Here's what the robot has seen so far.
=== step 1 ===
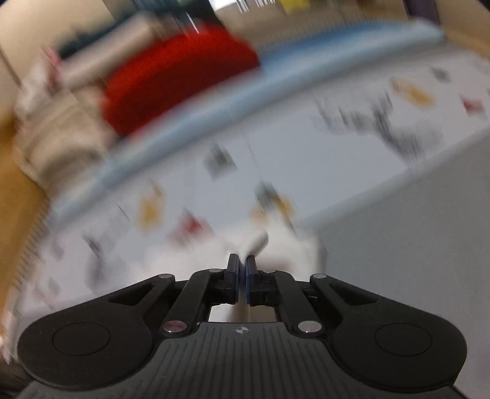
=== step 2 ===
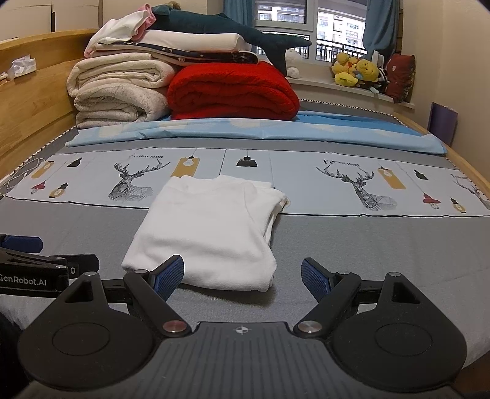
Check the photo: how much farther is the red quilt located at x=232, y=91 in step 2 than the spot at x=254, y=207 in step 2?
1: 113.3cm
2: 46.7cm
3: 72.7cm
2

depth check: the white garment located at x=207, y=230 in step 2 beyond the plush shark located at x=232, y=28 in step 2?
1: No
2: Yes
1

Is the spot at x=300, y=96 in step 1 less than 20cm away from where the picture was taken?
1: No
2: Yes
1

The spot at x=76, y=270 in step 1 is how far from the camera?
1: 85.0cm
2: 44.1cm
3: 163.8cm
2

